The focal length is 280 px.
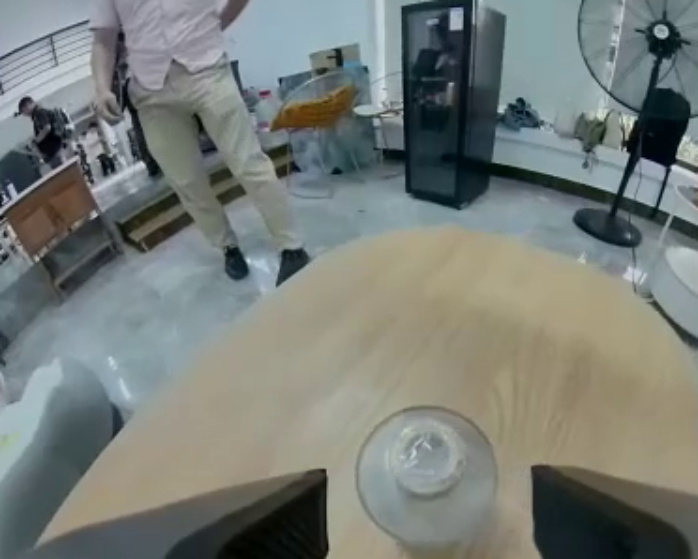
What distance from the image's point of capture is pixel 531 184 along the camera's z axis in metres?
1.821

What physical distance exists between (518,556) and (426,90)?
173.5 centimetres

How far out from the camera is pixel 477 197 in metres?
1.691

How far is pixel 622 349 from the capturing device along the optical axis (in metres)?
0.208

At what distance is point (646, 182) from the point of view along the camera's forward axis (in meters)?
1.219

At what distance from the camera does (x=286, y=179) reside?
8.404 ft

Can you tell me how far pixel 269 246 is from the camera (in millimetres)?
1588

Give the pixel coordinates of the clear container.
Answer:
(424,475)

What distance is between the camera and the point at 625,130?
126.2 centimetres

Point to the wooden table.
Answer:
(490, 325)

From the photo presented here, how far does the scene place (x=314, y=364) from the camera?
0.946 ft

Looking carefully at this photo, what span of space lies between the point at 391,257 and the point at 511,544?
14.25 inches

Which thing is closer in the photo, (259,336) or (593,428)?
(593,428)

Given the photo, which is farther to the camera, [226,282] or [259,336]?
[226,282]

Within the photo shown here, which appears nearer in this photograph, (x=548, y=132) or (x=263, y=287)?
(x=263, y=287)

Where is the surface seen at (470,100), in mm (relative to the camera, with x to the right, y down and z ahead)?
(542, -920, 1242)

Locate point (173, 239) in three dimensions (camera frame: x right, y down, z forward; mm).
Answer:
(-1269, -311, 2038)

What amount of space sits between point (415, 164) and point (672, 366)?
5.462ft

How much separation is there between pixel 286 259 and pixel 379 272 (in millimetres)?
918
